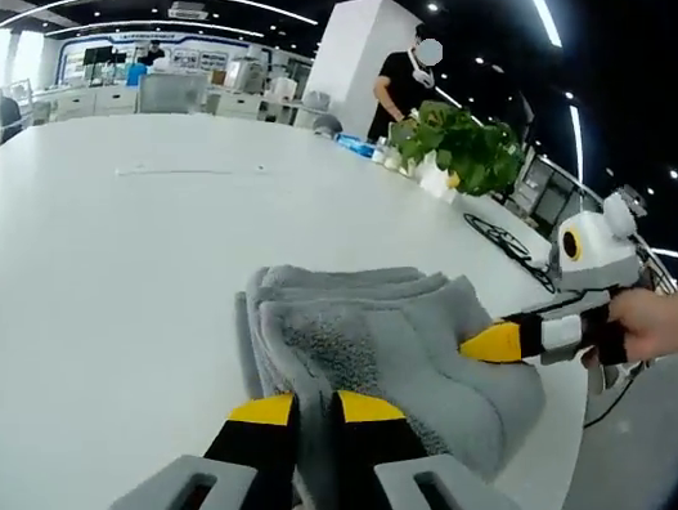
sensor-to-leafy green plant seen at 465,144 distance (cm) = 62
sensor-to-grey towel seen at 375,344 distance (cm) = 14
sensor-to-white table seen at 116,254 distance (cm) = 17
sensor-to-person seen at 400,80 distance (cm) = 137
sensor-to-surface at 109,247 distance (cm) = 17
